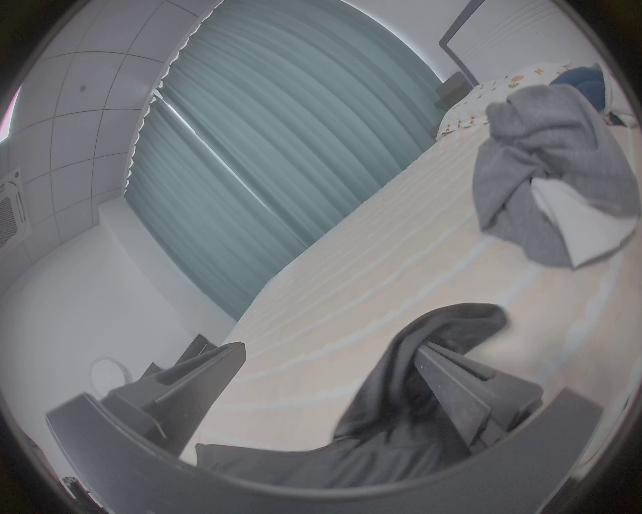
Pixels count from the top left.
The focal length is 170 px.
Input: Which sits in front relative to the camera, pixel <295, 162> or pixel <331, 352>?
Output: Pretty sure it's pixel <331, 352>.
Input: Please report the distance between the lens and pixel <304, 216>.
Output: Somewhere near 1388 mm.
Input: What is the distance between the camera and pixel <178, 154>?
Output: Estimated at 1262 mm.
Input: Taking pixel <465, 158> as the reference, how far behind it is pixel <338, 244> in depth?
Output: Estimated 336 mm.
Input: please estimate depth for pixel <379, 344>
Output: 194 mm.
